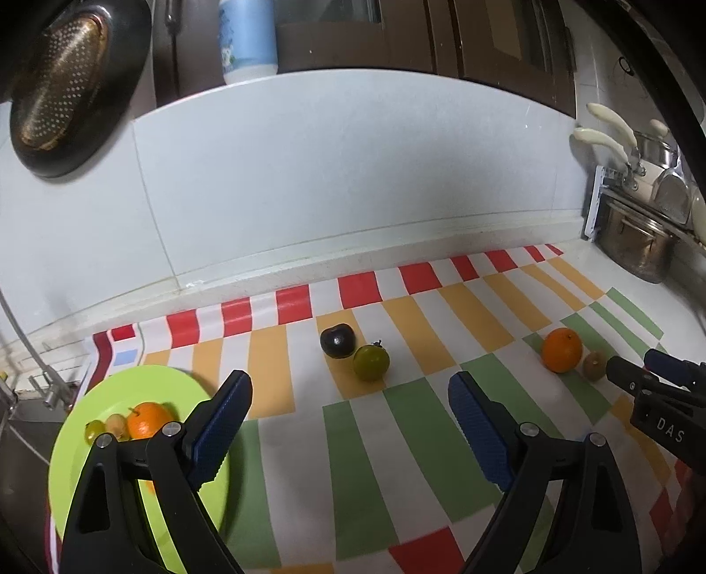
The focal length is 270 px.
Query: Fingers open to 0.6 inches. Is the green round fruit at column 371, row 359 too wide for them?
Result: yes
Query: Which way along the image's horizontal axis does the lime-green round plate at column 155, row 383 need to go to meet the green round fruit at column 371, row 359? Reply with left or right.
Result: right
